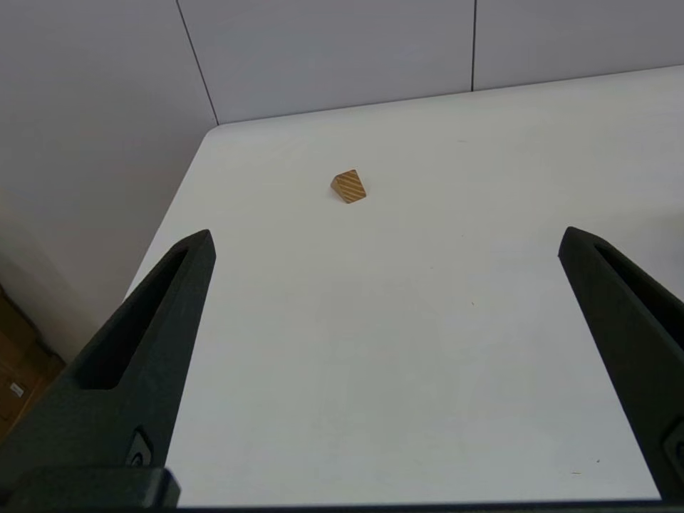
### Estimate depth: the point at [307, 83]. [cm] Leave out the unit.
68.3

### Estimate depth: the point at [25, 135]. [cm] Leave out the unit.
72.9

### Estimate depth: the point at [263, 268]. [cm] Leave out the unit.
45.0

